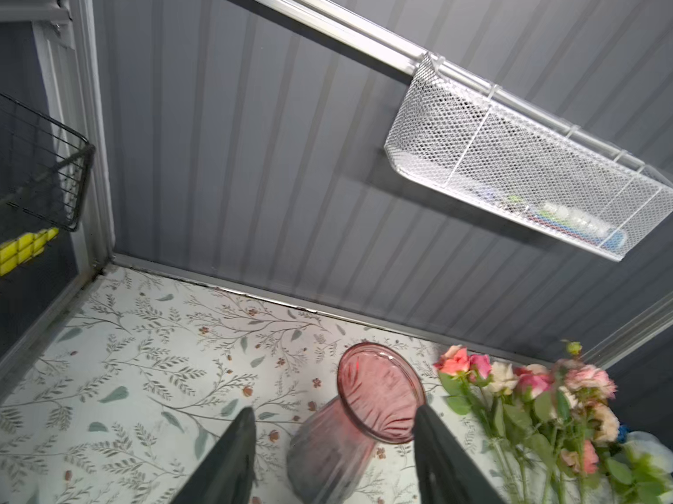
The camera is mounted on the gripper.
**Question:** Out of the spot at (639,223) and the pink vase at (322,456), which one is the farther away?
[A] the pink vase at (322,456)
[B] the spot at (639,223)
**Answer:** [B] the spot at (639,223)

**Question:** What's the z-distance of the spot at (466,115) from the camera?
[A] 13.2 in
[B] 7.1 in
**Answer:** [A] 13.2 in

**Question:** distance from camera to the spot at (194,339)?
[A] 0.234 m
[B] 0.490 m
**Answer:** [B] 0.490 m

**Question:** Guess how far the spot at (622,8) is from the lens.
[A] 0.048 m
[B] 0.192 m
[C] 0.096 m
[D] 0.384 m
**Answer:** [D] 0.384 m

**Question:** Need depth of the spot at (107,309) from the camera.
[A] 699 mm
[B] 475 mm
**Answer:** [B] 475 mm

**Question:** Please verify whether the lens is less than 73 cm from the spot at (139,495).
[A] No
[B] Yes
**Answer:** [B] Yes

